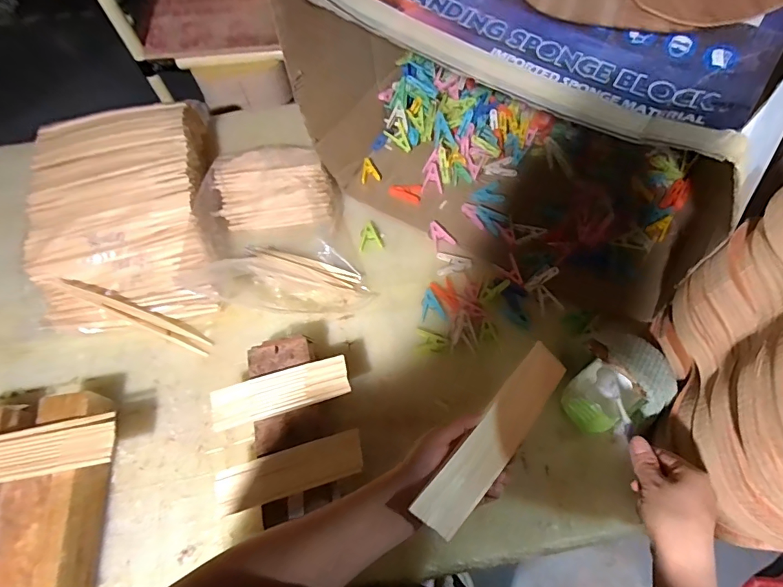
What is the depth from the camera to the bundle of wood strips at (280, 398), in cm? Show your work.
Opposite edges: (210, 412), (347, 372)
Actual size across the view ≈ 18.4 cm
Apparent size = √((347 − 210)² + (412 − 372)²) = 143 px
Focal length ≈ 430 px
Depth = focal length × actual size ÷ apparent size = 430 × 18.4 ÷ 143 = 55.3 cm
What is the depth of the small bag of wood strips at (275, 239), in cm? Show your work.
Opposite edges: (182, 280), (365, 280)
Actual size across the view ≈ 29.4 cm
Apparent size = 365 − 182 = 183 px
Depth = focal length × actual size ÷ apparent size = 430 × 29.4 ÷ 183 = 69.1 cm
